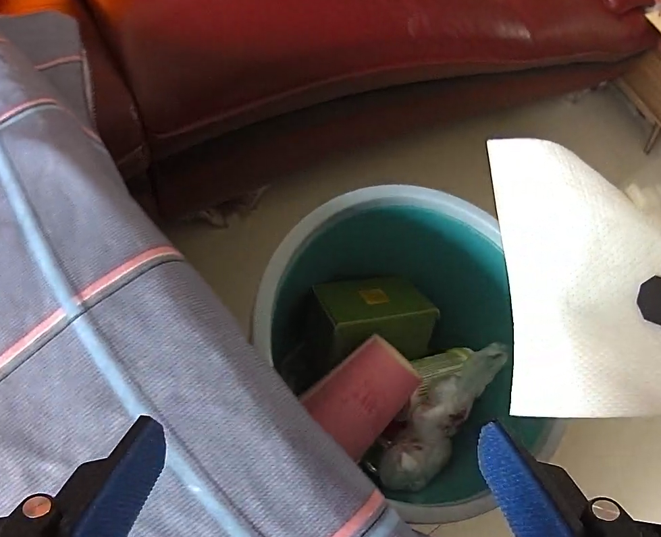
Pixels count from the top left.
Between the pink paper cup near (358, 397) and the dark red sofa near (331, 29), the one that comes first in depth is the pink paper cup.
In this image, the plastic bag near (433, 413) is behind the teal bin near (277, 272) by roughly 0.04 m.
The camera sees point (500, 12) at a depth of 0.61 m.
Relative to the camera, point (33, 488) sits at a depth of 0.12 m.
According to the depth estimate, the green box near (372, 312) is 0.33 m from the camera.
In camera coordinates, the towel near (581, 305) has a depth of 0.15 m.
